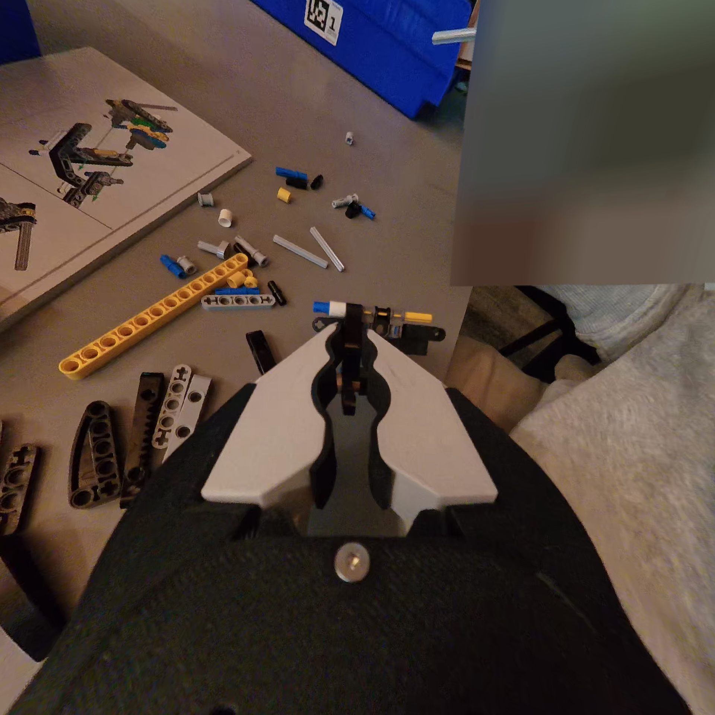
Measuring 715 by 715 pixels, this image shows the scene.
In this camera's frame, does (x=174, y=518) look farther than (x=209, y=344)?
No

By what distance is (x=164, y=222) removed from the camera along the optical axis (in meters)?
0.18

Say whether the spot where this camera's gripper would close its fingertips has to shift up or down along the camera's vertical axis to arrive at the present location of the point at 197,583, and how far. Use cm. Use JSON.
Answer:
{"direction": "down", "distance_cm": 5.0}

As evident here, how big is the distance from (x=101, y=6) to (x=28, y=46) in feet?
0.34

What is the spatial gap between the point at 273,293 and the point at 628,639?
7.21 inches

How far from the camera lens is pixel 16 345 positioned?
12.6 cm

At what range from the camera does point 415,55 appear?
1.016 ft

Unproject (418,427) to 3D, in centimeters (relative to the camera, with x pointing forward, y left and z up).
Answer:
(8.1, -1.6, -1.9)

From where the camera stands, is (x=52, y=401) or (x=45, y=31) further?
(x=45, y=31)

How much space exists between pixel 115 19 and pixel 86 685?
0.40 meters

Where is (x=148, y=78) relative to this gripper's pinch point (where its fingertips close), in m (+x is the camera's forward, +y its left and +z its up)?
(0.069, 0.155, 0.192)

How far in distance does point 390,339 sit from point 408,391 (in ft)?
0.20

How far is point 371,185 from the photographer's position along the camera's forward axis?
0.27m

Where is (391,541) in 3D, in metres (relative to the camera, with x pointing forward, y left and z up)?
(0.053, -0.006, -0.033)

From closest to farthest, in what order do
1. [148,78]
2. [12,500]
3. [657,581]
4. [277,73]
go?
[12,500] < [657,581] < [148,78] < [277,73]

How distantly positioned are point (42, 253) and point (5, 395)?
68 millimetres

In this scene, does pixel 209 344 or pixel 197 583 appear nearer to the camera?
pixel 197 583

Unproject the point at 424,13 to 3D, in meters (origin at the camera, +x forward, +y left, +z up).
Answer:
(0.282, -0.063, 0.324)

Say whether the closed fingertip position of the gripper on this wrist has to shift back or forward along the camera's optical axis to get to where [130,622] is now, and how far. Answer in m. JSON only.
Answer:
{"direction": "back", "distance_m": 0.109}

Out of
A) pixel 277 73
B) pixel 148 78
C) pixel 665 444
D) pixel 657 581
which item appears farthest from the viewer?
pixel 277 73

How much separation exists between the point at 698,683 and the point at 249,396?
217 mm

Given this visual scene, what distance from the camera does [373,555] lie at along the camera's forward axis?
5.1cm

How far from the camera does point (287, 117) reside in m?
0.27

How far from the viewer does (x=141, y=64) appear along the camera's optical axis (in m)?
0.23

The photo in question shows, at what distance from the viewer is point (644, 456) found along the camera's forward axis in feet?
0.61

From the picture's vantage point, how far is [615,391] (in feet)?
0.75

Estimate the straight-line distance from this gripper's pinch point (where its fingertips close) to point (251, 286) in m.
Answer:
0.07
